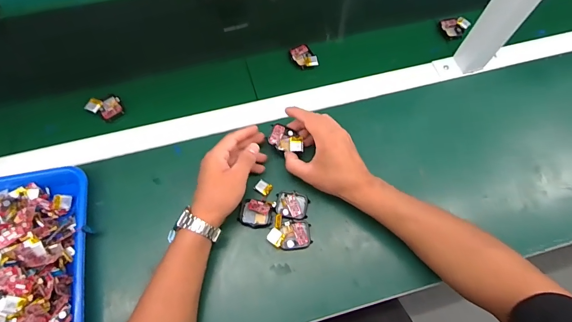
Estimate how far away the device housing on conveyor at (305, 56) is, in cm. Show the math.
Edges: (299, 45), (309, 67)
True size: about 4.3 cm
Size in pixels = sqrt((309 - 299)^2 + (67 - 45)^2) = 24 px
Focal length: about 330 px
Depth = focal length * true size / size in pixels = 330 * 4.3 / 24 = 59.1 cm
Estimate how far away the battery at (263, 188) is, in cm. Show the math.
Edges: (257, 182), (270, 192)
True size: about 2.4 cm
Size in pixels = sqrt((270 - 257)^2 + (192 - 182)^2) = 16 px
Depth = focal length * true size / size in pixels = 330 * 2.4 / 16 = 49.5 cm
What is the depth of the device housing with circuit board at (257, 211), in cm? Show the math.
Edges: (238, 215), (272, 215)
True size: about 4.7 cm
Size in pixels = 272 - 238 = 34 px
Depth = focal length * true size / size in pixels = 330 * 4.7 / 34 = 45.6 cm
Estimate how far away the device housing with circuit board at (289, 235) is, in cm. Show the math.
Edges: (266, 237), (310, 234)
True size: about 6.1 cm
Size in pixels = sqrt((310 - 266)^2 + (237 - 234)^2) = 44 px
Depth = focal length * true size / size in pixels = 330 * 6.1 / 44 = 45.7 cm
